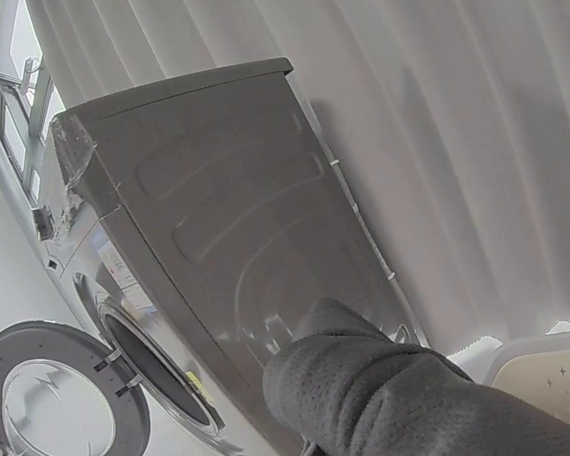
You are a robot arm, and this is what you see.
<question>Which is at a greater distance from the camera, the point at (232, 433) or the point at (118, 455)? Reply in plain English.</question>
<answer>The point at (118, 455) is farther.</answer>
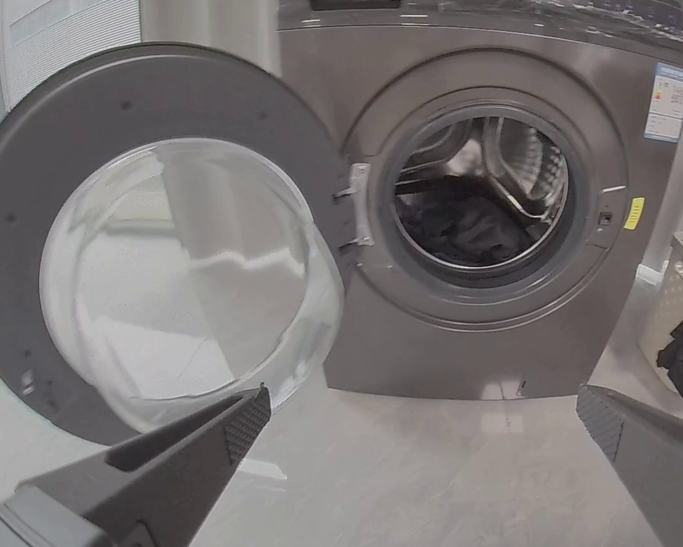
<question>Which is at a greater distance from the camera, the machine at (482, 169) or the point at (269, 157)? Reply in plain English.</question>
<answer>The machine at (482, 169) is farther.</answer>
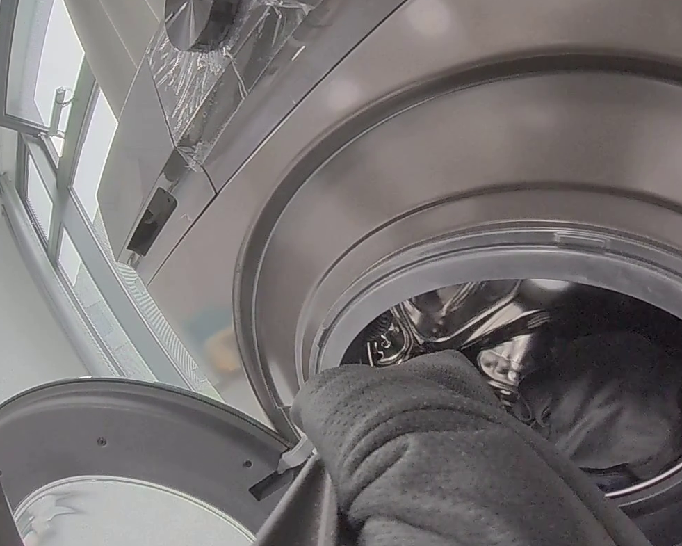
<question>Which is at a greater distance from the camera, the point at (298, 293) or the point at (539, 268)? Reply in plain English.</question>
<answer>The point at (298, 293) is farther.</answer>
